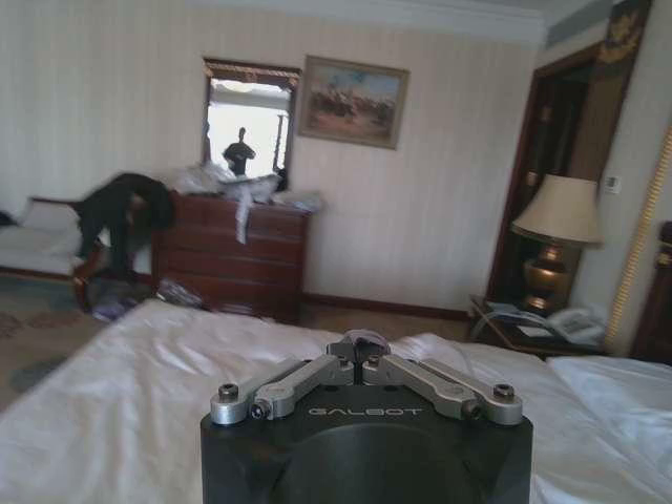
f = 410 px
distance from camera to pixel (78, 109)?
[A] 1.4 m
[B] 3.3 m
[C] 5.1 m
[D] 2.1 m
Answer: [B]
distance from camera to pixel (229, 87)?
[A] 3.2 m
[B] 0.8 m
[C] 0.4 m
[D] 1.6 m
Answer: [A]
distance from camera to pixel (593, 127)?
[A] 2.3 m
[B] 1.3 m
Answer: [A]
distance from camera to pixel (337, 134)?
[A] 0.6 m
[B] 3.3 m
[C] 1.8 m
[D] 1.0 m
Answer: [B]
